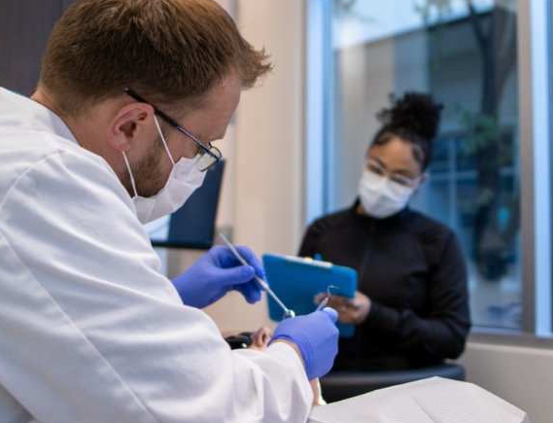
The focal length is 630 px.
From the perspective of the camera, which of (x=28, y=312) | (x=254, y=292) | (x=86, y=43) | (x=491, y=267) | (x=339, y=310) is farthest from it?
(x=491, y=267)

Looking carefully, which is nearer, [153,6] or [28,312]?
[28,312]

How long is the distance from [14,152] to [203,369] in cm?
34

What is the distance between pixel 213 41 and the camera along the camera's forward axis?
0.92 meters

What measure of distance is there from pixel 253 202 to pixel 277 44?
0.71 meters

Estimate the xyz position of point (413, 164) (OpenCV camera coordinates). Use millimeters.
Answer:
(451, -153, 2057)

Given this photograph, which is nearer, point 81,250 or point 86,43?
point 81,250

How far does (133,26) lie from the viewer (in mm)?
867

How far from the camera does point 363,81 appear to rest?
2921 mm

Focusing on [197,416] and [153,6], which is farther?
[153,6]

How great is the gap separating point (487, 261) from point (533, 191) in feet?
1.45

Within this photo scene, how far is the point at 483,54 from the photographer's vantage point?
2511 mm

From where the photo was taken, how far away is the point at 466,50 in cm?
259

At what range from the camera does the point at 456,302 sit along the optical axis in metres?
1.96

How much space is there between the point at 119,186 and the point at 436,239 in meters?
1.45

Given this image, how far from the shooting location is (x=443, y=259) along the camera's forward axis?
2.01m

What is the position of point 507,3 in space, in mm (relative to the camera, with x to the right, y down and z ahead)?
(898, -808, 2411)

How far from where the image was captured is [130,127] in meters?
0.95

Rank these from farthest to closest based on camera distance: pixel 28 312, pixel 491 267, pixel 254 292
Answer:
1. pixel 491 267
2. pixel 254 292
3. pixel 28 312

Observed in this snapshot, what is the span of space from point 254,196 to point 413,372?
49.7 inches

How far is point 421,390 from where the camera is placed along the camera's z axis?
3.37 ft

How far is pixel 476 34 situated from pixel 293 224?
109 cm

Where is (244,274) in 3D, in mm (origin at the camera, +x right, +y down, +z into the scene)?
(-69, 136, 1353)
